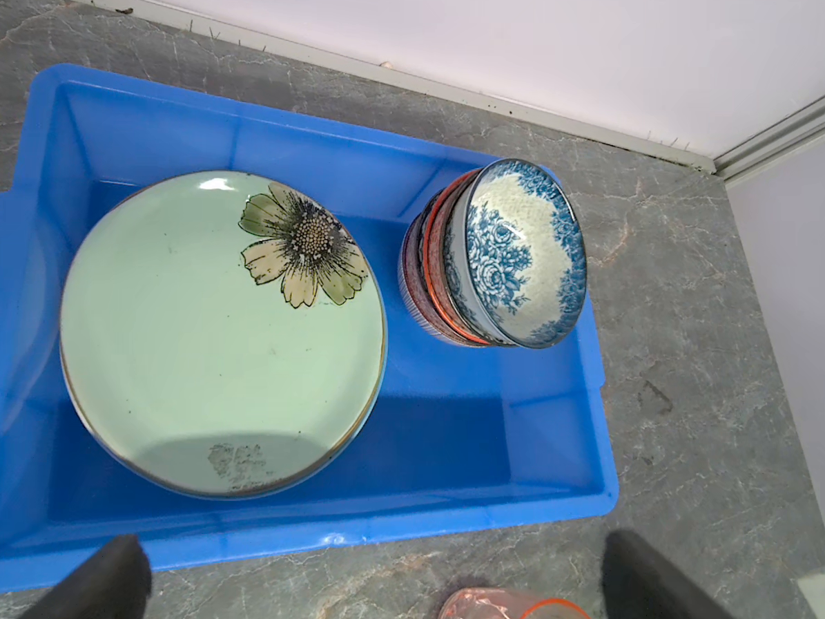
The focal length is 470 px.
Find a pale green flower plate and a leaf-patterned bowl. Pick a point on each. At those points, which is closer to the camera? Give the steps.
Pale green flower plate: pixel (225, 331), depth: about 30.9 cm
Leaf-patterned bowl: pixel (515, 254), depth: about 35.8 cm
Comparison: 30.9 < 35.8
Answer: pale green flower plate
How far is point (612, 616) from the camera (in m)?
0.092
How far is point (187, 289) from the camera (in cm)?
30.7
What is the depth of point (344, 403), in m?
0.314
